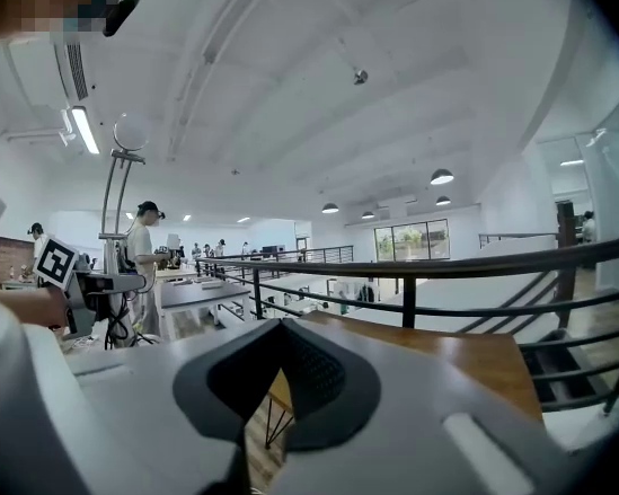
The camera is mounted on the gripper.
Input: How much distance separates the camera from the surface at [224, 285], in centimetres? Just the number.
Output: 170.9
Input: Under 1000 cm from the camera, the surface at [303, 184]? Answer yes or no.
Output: Yes
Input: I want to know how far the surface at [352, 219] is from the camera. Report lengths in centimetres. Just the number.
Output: 670.3
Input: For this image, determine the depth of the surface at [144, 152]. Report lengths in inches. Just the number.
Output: 96.8
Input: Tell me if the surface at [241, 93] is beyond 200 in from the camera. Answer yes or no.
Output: No
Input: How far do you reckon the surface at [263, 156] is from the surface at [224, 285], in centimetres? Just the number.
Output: 357.6
